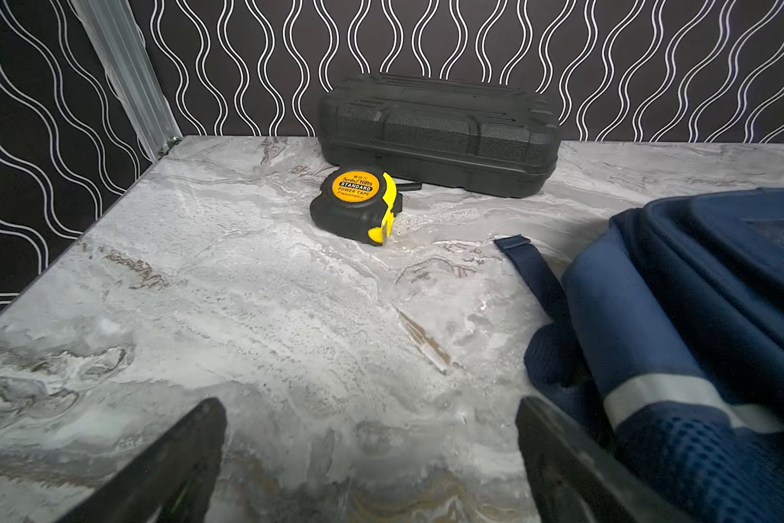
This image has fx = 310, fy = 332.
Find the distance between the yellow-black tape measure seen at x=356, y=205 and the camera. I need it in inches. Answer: 10.0in
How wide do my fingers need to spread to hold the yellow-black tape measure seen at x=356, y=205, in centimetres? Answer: 7.1cm
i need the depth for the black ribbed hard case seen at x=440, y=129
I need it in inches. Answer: 11.7in
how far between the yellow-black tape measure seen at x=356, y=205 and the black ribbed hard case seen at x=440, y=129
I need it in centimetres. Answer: 11.6cm
